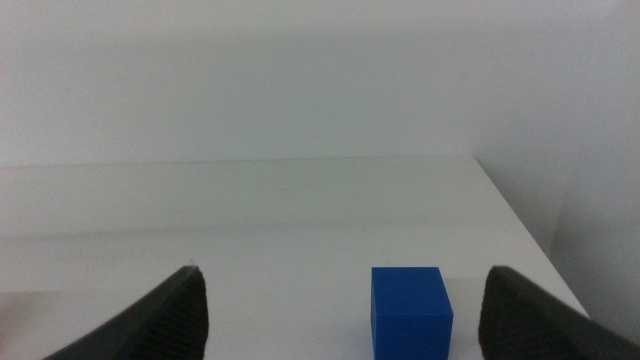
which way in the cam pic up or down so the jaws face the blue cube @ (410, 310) down
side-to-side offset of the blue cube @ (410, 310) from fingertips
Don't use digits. right two inches
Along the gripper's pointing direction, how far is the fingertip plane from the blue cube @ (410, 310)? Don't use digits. six inches
